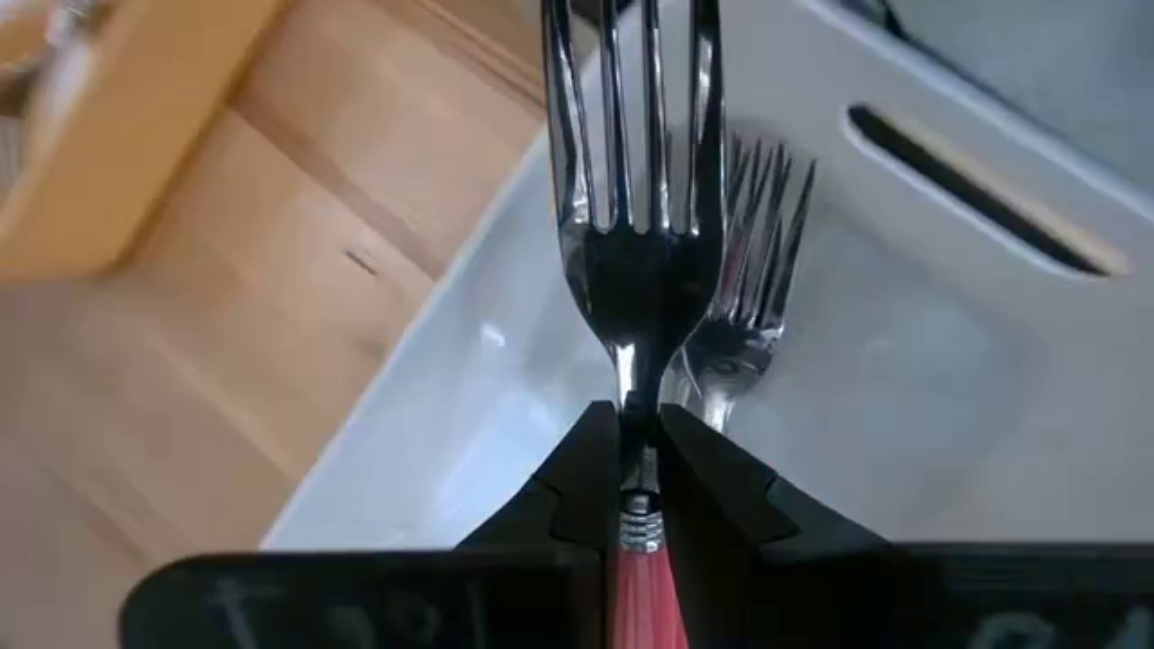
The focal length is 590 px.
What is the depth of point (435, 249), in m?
0.195
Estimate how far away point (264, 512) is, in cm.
21.0
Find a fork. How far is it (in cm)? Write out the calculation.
Location: (642, 264)
Edges: (559, 239), (723, 230)
Size in the image = √((723 - 559)² + (239 - 230)²) = 164 px
Physical size ≈ 2.9 cm
Distance from the camera = focal length · physical size / size in the image = 590 · 2.9 / 164 = 10.4 cm
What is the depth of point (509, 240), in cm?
19.1
